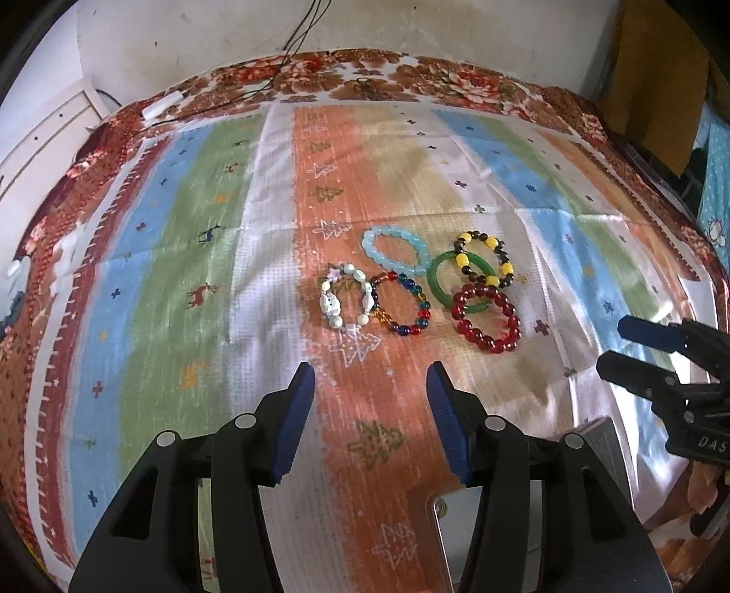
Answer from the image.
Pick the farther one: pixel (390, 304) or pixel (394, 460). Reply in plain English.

That's pixel (390, 304).

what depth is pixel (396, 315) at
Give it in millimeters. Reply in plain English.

245 mm or so.

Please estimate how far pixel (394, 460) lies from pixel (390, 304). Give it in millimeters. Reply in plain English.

133 mm or so.

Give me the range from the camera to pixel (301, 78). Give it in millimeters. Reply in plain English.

586 mm.

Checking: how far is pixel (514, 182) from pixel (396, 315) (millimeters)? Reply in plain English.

Around 332 mm.

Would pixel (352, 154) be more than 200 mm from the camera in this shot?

Yes

